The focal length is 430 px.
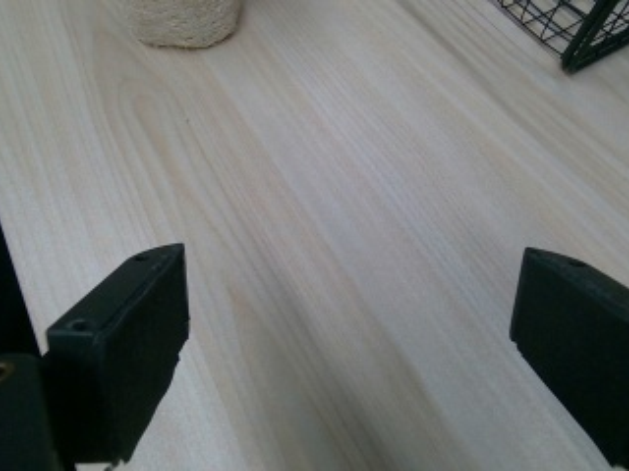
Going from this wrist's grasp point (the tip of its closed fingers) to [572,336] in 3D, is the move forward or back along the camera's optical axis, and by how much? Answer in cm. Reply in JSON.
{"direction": "back", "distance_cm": 3.4}

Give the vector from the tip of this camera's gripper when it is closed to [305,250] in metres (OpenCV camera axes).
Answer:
(-0.010, -0.001, 0.048)

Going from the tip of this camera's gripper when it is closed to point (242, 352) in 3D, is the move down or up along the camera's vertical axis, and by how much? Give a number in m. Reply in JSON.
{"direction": "down", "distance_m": 0.034}

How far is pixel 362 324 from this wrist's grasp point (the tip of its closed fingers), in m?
0.045

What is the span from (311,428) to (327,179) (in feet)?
0.302

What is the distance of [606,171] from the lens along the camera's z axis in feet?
0.557

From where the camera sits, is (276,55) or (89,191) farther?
(276,55)

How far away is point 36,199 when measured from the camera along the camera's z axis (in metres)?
0.172

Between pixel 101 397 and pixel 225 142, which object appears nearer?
pixel 101 397

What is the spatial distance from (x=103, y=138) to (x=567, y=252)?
0.631 feet

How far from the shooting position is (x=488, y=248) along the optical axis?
159mm

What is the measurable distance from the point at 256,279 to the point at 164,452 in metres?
0.063

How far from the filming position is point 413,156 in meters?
0.176

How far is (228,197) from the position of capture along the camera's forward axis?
0.559 ft

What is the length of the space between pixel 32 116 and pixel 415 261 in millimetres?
179

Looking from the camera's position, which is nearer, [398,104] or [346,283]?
[346,283]

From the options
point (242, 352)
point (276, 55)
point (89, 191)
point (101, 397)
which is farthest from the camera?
point (276, 55)

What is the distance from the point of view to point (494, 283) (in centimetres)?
15.4

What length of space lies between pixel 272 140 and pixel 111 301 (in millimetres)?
123

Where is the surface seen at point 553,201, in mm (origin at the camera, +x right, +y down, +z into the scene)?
(92, -13, 165)

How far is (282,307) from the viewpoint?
152mm

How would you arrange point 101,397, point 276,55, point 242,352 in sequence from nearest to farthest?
1. point 101,397
2. point 242,352
3. point 276,55

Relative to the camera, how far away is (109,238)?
0.164 meters

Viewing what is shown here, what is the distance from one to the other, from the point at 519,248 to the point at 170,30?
0.177 metres

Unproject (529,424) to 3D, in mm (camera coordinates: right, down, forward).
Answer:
(68, 60, 135)

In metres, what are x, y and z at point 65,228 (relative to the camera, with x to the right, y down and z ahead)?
(-0.098, -0.003, 0.167)

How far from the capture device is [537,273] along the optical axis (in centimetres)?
8.8
